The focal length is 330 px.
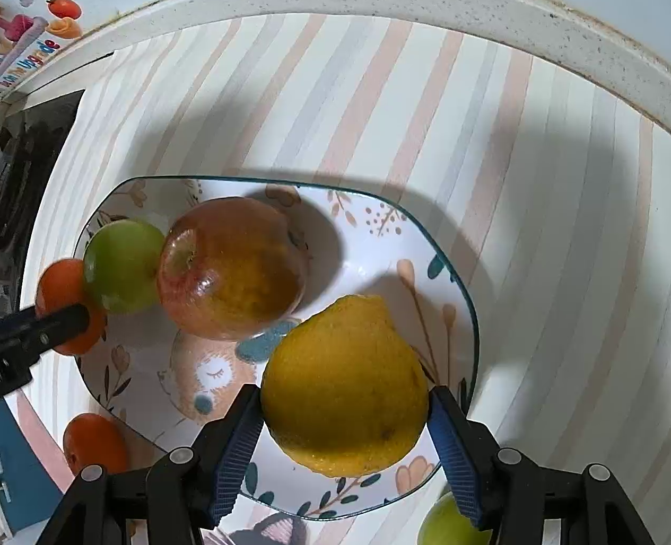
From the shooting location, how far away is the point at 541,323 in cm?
13.6

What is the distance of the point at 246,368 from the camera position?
0.166 meters

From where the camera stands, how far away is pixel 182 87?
0.720 feet

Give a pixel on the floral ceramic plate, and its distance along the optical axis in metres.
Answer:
(400, 223), 0.133 metres

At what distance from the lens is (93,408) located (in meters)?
0.213

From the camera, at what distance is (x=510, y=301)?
0.142m

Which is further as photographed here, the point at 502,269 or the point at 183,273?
the point at 502,269

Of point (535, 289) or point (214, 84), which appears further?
point (214, 84)

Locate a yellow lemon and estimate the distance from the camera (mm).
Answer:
(344, 386), 95 mm

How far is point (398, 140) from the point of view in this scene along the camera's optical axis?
165 mm

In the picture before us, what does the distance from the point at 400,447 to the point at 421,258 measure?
7.4cm

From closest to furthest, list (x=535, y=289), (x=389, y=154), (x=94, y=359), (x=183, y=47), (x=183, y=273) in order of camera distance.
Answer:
(x=183, y=273) < (x=535, y=289) < (x=389, y=154) < (x=94, y=359) < (x=183, y=47)

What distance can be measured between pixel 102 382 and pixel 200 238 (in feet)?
0.533

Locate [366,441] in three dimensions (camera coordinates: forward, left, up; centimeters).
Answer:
(9.3, -0.9, -5.3)

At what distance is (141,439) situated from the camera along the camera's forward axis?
193 millimetres

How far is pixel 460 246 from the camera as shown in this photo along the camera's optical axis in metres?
0.151

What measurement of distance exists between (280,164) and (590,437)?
9.15 inches

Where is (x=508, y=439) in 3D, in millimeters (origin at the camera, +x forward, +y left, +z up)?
(132, -88, -82)

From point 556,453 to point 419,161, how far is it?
171mm
